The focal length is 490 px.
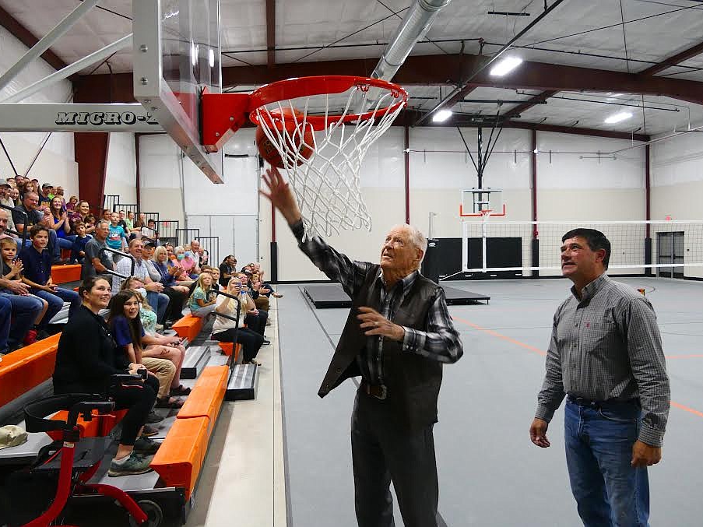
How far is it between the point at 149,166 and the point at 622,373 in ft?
62.2

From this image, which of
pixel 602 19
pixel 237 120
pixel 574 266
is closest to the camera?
pixel 574 266

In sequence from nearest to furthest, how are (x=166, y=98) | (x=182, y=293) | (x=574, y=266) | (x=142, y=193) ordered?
(x=166, y=98)
(x=574, y=266)
(x=182, y=293)
(x=142, y=193)

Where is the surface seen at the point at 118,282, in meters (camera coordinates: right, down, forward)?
(-3.60, 0.30, 7.42)

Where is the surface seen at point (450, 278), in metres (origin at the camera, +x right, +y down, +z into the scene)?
(4.21, 0.63, 20.89)

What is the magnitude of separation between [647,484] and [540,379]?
3649 mm

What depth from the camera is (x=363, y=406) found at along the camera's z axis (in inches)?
89.7

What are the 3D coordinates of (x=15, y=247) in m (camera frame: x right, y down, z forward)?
(-3.69, -0.18, 5.23)

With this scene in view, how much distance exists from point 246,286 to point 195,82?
553cm

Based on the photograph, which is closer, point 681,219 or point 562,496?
point 562,496

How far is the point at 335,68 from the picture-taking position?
1300 cm

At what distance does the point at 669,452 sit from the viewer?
3.92 metres

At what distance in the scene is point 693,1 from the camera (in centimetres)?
1012

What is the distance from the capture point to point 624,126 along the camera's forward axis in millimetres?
20042

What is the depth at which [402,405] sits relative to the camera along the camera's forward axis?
2.14 metres

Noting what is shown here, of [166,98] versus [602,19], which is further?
[602,19]

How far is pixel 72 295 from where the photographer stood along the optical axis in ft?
19.6

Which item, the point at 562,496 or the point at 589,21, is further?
the point at 589,21

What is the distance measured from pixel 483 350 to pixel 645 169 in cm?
1837

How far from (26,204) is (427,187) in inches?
606

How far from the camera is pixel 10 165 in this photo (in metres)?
9.63

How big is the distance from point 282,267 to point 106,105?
17.0 metres

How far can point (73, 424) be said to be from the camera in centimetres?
261
